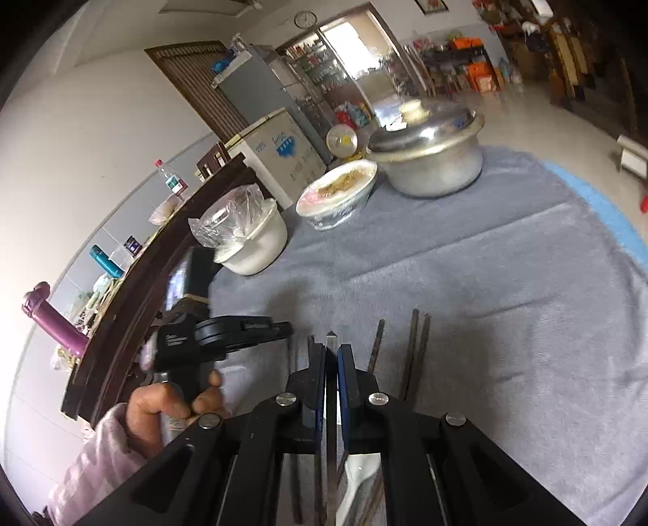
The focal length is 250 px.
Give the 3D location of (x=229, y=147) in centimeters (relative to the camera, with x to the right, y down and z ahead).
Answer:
(-64.9, -90.5, 135.7)

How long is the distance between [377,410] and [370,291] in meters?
0.238

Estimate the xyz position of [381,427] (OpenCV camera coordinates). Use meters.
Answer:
(0.018, 0.047, 0.071)

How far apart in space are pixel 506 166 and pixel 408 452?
0.455 meters

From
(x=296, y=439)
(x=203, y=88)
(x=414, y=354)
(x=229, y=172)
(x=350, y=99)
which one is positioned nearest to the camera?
(x=296, y=439)

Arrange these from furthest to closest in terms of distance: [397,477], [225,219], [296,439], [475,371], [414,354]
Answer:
1. [225,219]
2. [414,354]
3. [475,371]
4. [296,439]
5. [397,477]

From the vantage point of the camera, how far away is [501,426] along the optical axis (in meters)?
0.138

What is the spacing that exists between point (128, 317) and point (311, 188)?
20.84 inches

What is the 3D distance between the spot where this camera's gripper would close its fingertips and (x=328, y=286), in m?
0.230

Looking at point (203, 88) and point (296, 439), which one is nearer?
point (296, 439)

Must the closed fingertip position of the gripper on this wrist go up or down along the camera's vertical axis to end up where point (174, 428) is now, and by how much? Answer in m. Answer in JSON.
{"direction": "down", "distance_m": 0.077}

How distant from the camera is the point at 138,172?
127.8 cm

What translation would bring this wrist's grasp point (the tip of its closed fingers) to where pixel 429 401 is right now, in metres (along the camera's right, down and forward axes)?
(0.087, 0.065, 0.059)

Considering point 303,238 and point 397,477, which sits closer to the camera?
point 397,477

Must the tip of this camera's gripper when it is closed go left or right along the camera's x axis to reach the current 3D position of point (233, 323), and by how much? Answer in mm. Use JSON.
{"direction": "left", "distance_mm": 77}

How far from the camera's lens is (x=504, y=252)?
0.232 metres

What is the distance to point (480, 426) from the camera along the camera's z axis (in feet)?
0.488

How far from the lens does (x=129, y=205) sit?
1.217 m

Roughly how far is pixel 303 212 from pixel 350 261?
0.643 feet

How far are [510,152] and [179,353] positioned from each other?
56.7cm

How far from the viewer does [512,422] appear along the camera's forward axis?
134 mm

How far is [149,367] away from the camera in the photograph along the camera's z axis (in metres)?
0.143

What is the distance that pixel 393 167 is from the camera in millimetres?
346

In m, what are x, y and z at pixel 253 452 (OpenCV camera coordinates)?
(-0.020, 0.045, 0.054)

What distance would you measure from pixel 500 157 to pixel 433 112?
16.1 centimetres

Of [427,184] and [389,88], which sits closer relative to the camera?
[427,184]

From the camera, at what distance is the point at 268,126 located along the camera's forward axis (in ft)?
5.588
